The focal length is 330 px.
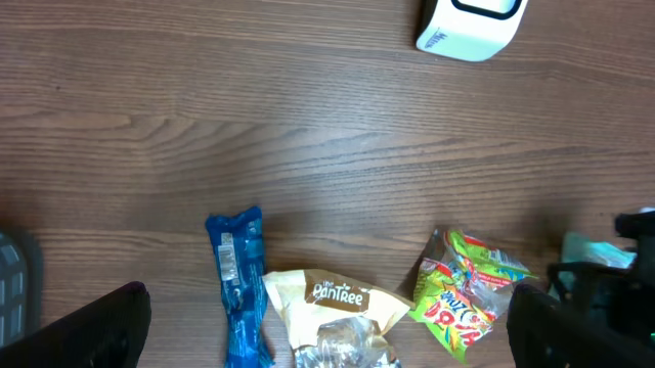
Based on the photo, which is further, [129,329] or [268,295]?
[268,295]

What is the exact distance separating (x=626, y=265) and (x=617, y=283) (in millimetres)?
109

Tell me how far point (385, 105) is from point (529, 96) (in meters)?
0.18

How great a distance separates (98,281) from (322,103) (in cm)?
31.3

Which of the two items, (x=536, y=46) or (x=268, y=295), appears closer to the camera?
(x=268, y=295)

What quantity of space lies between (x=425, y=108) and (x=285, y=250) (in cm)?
23.2

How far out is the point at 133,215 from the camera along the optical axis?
35.7cm

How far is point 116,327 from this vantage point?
0.07m

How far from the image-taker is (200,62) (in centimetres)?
35.5

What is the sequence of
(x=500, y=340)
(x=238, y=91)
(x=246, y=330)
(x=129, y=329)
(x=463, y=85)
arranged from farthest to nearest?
(x=500, y=340), (x=463, y=85), (x=238, y=91), (x=246, y=330), (x=129, y=329)

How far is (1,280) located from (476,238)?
0.48m

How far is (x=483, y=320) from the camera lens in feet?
1.19

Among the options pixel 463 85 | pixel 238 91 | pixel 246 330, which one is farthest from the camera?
pixel 463 85

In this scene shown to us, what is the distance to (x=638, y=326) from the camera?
0.924 ft

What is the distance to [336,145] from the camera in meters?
0.38

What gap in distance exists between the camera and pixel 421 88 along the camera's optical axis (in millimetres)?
387

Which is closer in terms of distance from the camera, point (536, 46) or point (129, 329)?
point (129, 329)

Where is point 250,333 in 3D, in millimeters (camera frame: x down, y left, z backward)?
(150, 80, -333)

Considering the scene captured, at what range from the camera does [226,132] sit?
36.3 centimetres

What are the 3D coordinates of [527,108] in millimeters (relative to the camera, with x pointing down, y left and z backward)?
(-94, -244, -406)

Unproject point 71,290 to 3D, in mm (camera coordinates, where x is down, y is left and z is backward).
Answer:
(114, 279, -354)

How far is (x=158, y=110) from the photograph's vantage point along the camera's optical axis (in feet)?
1.16

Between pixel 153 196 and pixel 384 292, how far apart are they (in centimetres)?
26.8
